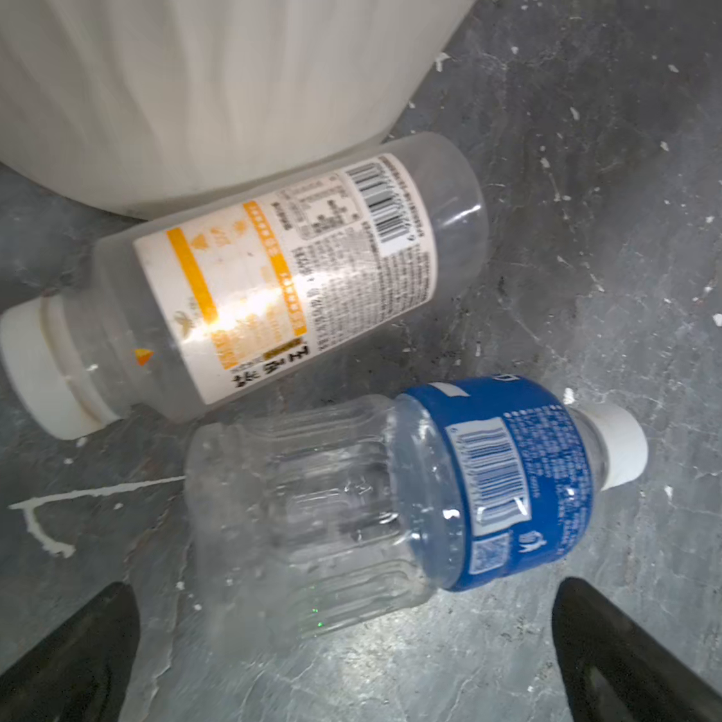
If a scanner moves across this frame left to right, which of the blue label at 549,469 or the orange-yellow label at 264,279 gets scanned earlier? the orange-yellow label
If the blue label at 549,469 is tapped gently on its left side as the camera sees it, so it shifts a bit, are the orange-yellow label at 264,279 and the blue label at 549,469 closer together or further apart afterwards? further apart
